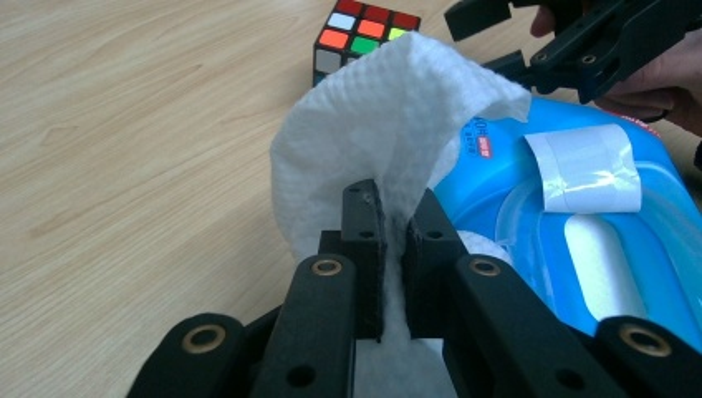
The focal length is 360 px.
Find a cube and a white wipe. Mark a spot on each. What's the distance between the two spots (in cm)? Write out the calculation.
Cube: pixel (361, 25), depth ≈ 21.6 cm
White wipe: pixel (591, 179), depth ≈ 14.8 cm
Offset in the image plane ≈ 13.4 cm
Depth offset = 21.6 - 14.8 = 6.8 cm
Total distance = √(offset in the image plane² + depth offset²) = √(13.4² + 6.8²) = 15.0 cm
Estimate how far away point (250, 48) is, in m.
0.280
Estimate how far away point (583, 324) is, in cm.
12.7
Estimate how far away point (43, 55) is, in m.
0.253
